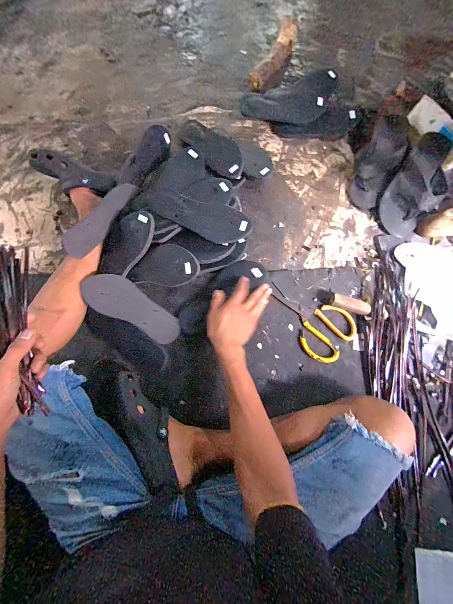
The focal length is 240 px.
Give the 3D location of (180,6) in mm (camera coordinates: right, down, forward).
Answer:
(-161, -1037, 852)

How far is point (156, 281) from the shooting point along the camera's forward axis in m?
0.589

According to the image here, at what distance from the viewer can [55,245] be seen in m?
0.670

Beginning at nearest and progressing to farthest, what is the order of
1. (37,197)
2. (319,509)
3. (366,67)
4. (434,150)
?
(319,509) → (434,150) → (37,197) → (366,67)

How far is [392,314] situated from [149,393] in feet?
1.859

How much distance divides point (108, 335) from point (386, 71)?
1128mm

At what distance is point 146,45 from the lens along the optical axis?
850 mm

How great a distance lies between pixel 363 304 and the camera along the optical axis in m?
0.556

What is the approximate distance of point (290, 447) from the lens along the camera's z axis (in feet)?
1.500

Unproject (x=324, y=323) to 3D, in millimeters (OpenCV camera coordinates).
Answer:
(233, 51, 578)

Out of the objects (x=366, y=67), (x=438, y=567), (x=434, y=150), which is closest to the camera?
(x=438, y=567)

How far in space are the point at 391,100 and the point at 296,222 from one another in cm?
48.6

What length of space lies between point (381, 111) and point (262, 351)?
772 millimetres

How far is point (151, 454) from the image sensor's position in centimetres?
45.6

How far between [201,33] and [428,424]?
133.7 cm

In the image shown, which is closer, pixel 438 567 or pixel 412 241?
pixel 438 567

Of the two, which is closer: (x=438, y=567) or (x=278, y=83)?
(x=438, y=567)

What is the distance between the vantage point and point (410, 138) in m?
0.628

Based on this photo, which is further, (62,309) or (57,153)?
(57,153)

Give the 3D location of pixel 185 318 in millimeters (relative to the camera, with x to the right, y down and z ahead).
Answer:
(-98, 39, 582)

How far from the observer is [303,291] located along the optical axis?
0.593 metres

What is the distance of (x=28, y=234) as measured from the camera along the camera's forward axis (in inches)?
26.59

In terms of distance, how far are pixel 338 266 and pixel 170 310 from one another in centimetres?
43.2
